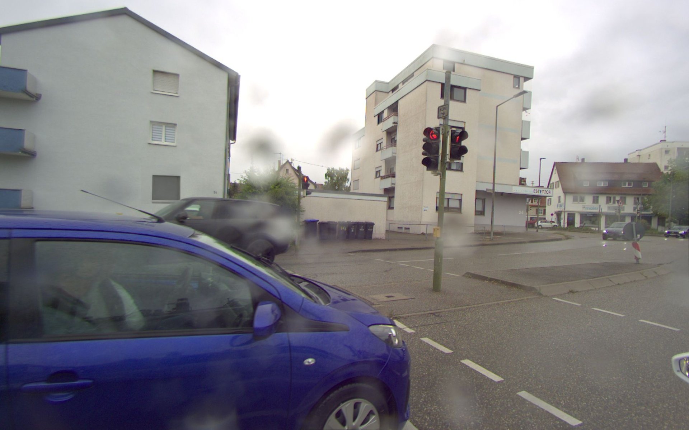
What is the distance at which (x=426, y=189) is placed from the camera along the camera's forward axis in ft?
92.8

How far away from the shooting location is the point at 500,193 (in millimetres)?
32737

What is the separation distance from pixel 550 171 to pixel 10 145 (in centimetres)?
8049

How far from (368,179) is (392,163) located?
16.5 ft

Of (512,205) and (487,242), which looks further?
(512,205)

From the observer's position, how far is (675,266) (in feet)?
36.9

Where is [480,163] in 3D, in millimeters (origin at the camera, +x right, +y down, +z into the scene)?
(12102, -4694, 32007)

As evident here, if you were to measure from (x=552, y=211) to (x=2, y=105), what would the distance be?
7865 cm

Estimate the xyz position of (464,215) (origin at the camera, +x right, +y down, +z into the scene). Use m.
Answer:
(9.80, -0.17, 29.46)

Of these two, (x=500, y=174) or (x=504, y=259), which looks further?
(x=500, y=174)

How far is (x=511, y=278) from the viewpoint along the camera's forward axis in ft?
25.1

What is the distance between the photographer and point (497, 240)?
20.2 meters

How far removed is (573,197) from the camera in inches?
2773

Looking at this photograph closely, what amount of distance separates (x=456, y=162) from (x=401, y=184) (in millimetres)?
4950

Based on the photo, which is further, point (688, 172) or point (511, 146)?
point (688, 172)

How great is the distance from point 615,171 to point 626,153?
1496 centimetres

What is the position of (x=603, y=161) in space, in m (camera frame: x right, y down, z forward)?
(50.02, -10.60, 69.10)

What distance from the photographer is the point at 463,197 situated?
1156 inches

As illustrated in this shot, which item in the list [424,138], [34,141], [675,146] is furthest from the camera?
[675,146]

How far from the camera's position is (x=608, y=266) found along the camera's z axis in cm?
975

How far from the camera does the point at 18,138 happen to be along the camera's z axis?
1596cm

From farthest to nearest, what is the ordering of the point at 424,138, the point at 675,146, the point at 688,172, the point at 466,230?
the point at 675,146 > the point at 688,172 > the point at 466,230 > the point at 424,138

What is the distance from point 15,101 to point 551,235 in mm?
31976
